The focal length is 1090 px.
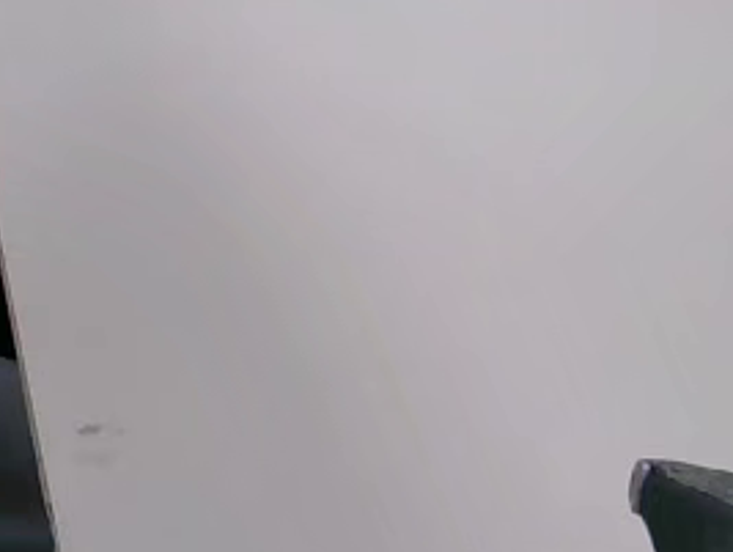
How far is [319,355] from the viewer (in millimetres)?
180

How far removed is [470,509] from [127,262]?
0.273 feet

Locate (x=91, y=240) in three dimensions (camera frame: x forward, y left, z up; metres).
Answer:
(0.208, 0.053, 0.007)

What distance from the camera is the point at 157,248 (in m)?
0.20

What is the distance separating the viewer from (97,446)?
0.580ft

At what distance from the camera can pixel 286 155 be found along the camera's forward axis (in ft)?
0.69

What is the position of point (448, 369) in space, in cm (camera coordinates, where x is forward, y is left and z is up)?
(17.3, -1.2, -1.5)

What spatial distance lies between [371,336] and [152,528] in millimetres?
47

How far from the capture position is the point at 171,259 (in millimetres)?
200

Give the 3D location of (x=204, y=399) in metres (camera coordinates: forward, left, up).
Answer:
(0.179, 0.027, -0.021)

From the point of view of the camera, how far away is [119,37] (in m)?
0.24

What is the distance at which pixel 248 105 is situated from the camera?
220 millimetres

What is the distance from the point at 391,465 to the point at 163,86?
0.11 metres

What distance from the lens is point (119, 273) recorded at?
0.20 m

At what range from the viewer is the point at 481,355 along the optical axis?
17.3 centimetres
